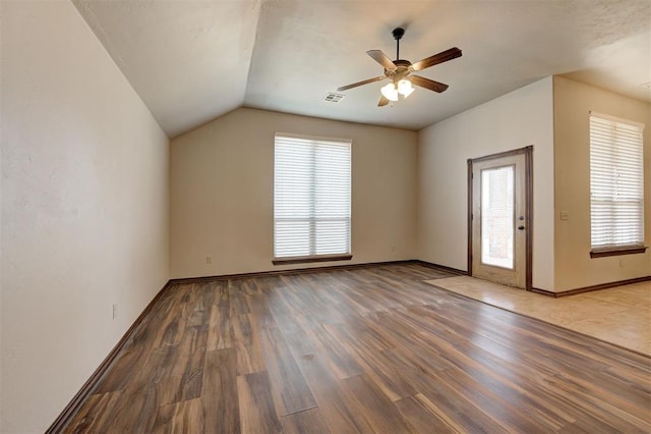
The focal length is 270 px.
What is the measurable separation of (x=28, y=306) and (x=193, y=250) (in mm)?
3453

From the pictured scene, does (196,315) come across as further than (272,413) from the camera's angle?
Yes

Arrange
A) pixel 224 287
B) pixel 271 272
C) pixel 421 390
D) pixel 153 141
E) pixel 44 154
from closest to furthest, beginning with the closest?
pixel 44 154, pixel 421 390, pixel 153 141, pixel 224 287, pixel 271 272

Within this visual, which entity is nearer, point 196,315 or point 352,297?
point 196,315

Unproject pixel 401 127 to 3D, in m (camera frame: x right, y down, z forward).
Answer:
(1.68, -1.97, 6.04)

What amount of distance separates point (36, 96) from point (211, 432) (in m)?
1.85

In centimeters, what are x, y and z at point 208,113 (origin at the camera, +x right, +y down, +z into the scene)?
(-179, -158, 417)

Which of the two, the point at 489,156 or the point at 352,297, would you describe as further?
the point at 489,156

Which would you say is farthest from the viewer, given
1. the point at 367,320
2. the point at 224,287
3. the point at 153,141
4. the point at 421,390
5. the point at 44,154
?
the point at 224,287

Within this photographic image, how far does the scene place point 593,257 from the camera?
402cm

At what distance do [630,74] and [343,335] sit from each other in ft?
16.8

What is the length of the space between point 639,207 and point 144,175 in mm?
7459

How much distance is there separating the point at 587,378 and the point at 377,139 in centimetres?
495

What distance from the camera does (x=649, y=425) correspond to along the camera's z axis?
1463 millimetres

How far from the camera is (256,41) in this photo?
2.90 metres

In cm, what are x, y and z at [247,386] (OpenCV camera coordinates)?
(-51, 112, 181)

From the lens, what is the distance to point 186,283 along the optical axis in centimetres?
444

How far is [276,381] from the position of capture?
186 cm

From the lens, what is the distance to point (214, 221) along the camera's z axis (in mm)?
4680

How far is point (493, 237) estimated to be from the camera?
14.9ft

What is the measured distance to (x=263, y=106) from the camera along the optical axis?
4.76m

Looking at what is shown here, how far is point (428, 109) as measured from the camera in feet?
16.1

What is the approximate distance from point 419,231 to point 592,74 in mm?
3680
